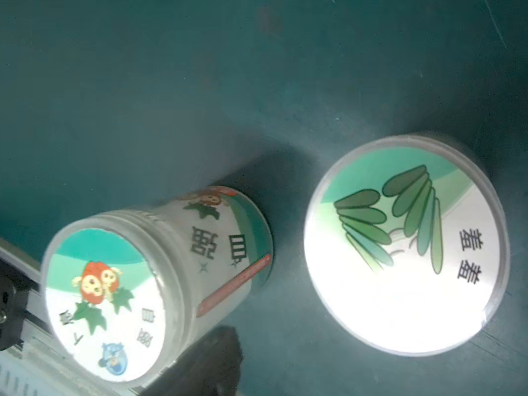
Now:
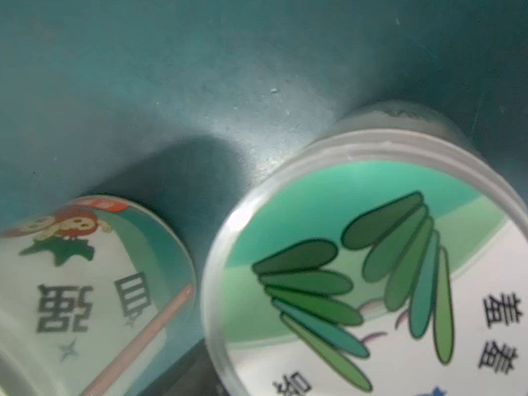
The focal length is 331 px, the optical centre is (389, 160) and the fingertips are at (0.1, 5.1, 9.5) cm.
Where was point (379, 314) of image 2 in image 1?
[400, 238]
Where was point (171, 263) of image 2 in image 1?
[259, 234]
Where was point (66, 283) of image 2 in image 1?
[205, 229]
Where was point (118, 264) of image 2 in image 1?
[231, 225]
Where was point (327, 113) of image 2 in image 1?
[371, 134]
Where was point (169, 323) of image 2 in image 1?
[255, 276]
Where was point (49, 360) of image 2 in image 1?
[195, 269]
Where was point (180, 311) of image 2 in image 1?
[262, 270]
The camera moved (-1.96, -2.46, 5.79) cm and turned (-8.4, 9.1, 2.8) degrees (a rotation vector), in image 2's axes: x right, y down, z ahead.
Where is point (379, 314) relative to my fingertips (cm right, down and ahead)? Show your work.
Same point in image 1: (400, 238)
Lens distortion: small
With the camera's turn undone = (400, 238) rotated by (8.4, -9.1, -2.8) degrees = (350, 189)
Parallax in y = 189 − 314 = -125 px
Pixels from centre = 189 − 160 = 29 px
Depth = (focal length × move down − pixels from centre × move ahead) ÷ parallax = (331 × (-2.46) − 29 × 5.79) ÷ (-125) = (-814.26 − 167.91) ÷ (-125) = -982.17 ÷ (-125) = 7.9 cm
Right of the camera ≈ -0.2 cm
Down from the camera ≈ 3.4 cm
From the fingertips = (right, down, depth) − fingertips = (-0.2, 3.4, 7.9) − (0.1, 5.1, 9.5) = (-0.3, -1.7, -1.6) cm
Between the fingers? no
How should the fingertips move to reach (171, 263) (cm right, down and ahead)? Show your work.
Same point in image 1: (259, 234)
Lens distortion: small
With the camera's turn undone = (259, 234) rotated by (8.4, -9.1, -2.8) degrees = (201, 196)
Parallax in y = 196 − 263 = -67 px
Pixels from centre = 196 − 160 = 36 px
Depth = (focal length × move down − pixels from centre × move ahead) ÷ parallax = (331 × (-2.46) − 36 × 5.79) ÷ (-67) = (-814.26 − 208.44) ÷ (-67) = -1022.7 ÷ (-67) = 15.3 cm
Right of the camera ≈ -10.2 cm
Down from the camera ≈ 4.4 cm
From the fingertips = (right, down, depth) − fingertips = (-10.2, 4.4, 15.3) − (0.1, 5.1, 9.5) = (-10.3, -0.7, 5.8) cm
Between the fingers? no
